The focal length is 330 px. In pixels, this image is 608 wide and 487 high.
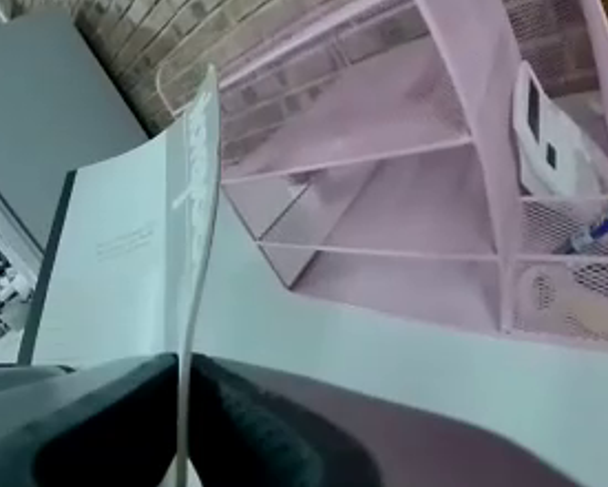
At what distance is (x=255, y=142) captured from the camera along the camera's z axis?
32.6cm

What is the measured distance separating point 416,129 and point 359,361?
0.640 ft

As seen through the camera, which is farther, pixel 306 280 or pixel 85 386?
pixel 306 280

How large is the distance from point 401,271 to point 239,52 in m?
0.573

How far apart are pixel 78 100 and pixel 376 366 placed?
0.975 m

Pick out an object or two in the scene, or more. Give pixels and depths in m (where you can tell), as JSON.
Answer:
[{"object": "organizer", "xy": [427, 153]}, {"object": "notebook", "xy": [140, 229], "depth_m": 0.148}]

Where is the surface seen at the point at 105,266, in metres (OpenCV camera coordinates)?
(-0.095, 0.014, 0.144)

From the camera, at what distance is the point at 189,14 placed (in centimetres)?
61.9

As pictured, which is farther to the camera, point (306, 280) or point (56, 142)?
point (56, 142)

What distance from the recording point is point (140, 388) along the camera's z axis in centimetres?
8.2

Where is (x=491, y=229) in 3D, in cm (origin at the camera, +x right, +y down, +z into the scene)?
(12.3, -0.7, 22.2)

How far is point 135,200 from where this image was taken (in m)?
0.158

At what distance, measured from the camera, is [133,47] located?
767 mm

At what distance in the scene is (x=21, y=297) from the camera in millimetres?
2352

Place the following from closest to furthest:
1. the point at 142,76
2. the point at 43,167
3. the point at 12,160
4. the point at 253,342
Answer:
the point at 253,342
the point at 12,160
the point at 43,167
the point at 142,76

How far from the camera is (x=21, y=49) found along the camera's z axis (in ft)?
1.952

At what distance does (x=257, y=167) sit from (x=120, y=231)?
160mm

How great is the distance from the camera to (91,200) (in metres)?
0.168
